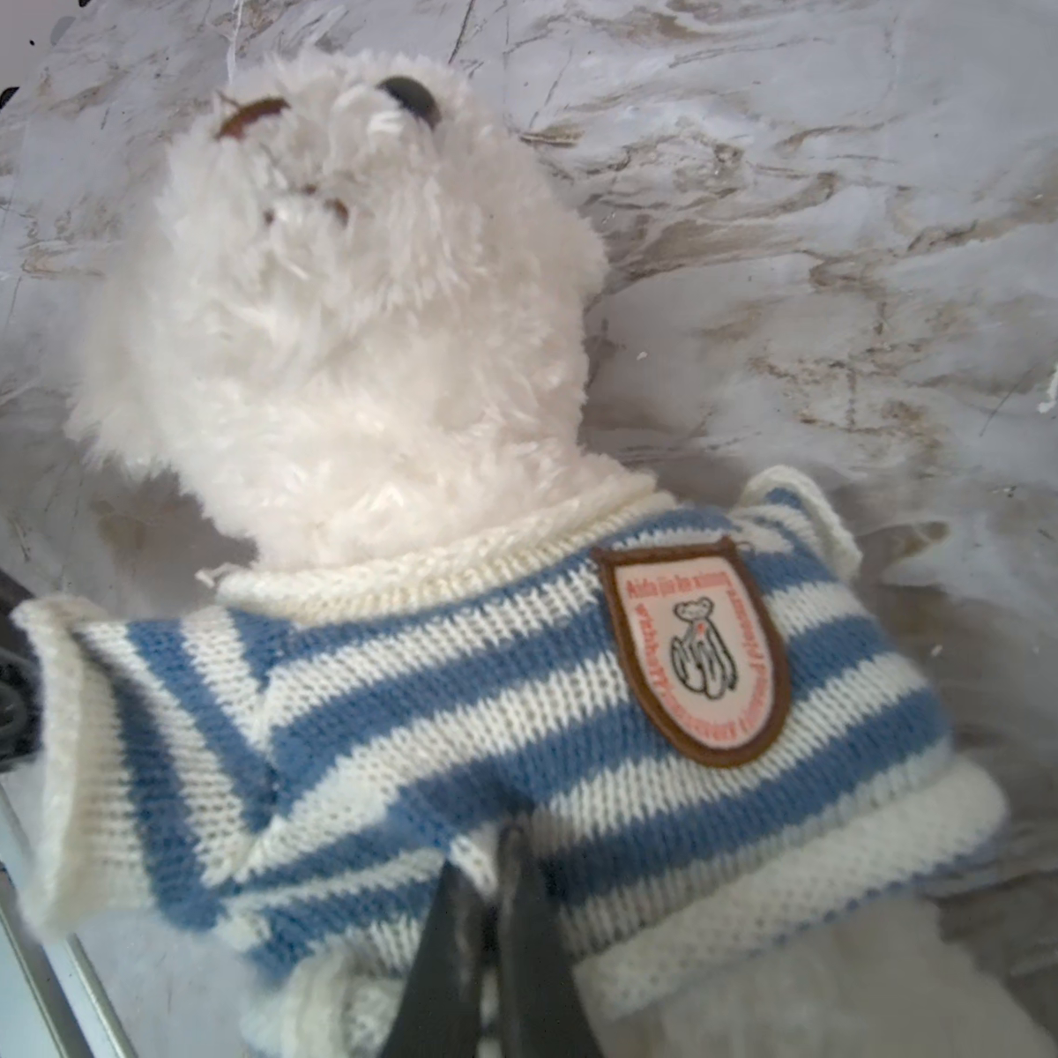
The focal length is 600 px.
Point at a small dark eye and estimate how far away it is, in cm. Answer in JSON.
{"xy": [406, 90], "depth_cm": 10.9}
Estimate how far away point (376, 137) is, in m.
0.104
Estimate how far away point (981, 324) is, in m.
0.170
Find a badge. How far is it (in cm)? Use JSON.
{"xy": [699, 641], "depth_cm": 9.3}
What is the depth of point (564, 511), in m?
0.102
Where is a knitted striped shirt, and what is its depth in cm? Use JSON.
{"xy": [300, 743], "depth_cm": 9.2}
